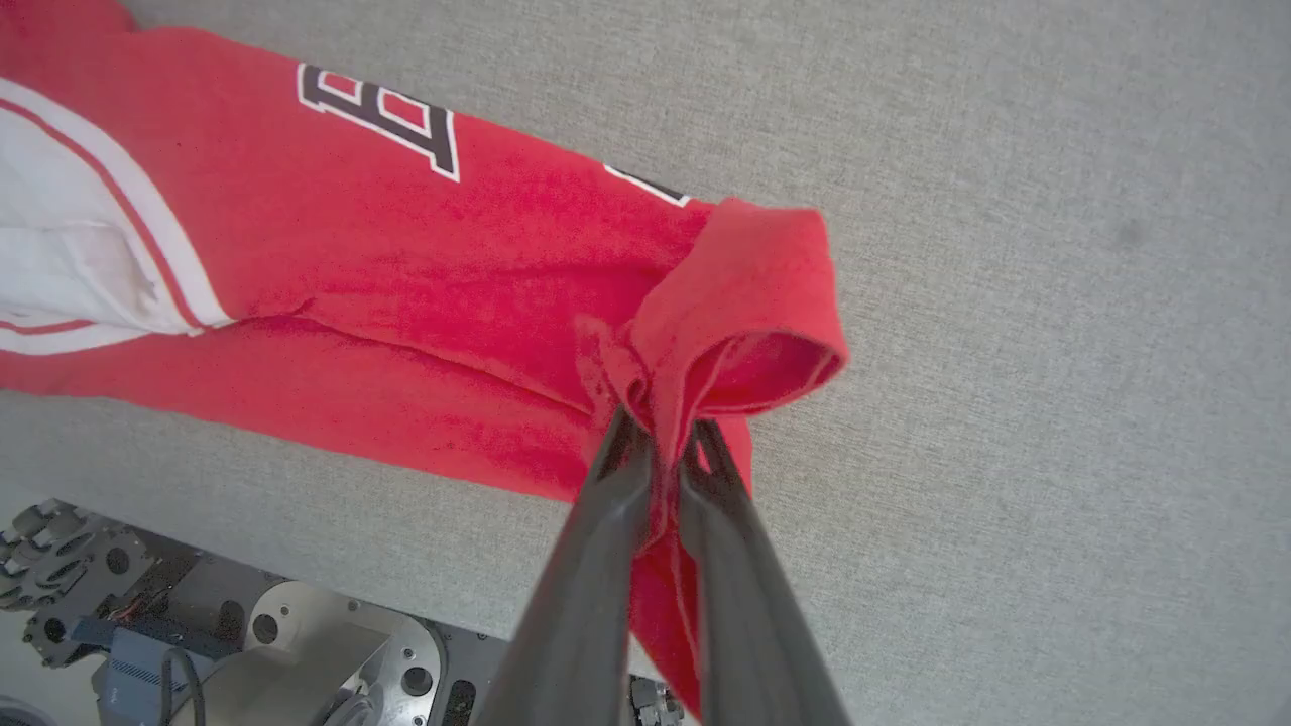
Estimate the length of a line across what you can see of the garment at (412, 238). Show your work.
Real span ≈ 13.4 cm
Edge pixels: (368, 456), (439, 106)
Span in the image = √((439 - 368)² + (456 - 106)²) = 357 px
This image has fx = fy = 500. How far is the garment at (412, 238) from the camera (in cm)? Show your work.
Distance from the camera = focal length × real span / span in the image = 500 × 13.4 / 357 = 18.8 cm
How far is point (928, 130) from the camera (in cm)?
18.7
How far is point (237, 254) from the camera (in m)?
0.17
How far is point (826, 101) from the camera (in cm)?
18.7
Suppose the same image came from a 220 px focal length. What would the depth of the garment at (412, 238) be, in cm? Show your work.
Distance from the camera = focal length × real span / span in the image = 220 × 13.4 / 357 = 8.3 cm
